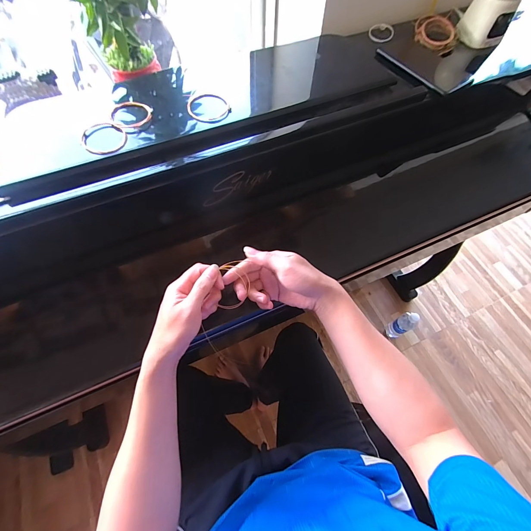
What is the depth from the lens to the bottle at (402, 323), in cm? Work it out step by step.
Edges: (385, 333), (419, 315)
Real span parallel to the image plane ~ 15.1 cm
Span in the image = sqrt((419 - 385)**2 + (333 - 315)**2) = 38 px
Focal length ~ 280 px
Depth = focal length * real span / span in the image = 280 * 15.1 / 38 = 111.3 cm
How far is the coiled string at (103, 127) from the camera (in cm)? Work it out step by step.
Edges: (81, 139), (127, 139)
Real span parallel to the image plane ~ 6.4 cm
Span in the image = 127 - 81 = 46 px
Depth = focal length * real span / span in the image = 280 * 6.4 / 46 = 39.0 cm
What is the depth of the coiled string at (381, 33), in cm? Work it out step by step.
Edges: (367, 33), (394, 33)
Real span parallel to the image plane ~ 5.1 cm
Span in the image = 394 - 367 = 27 px
Depth = focal length * real span / span in the image = 280 * 5.1 / 27 = 52.9 cm
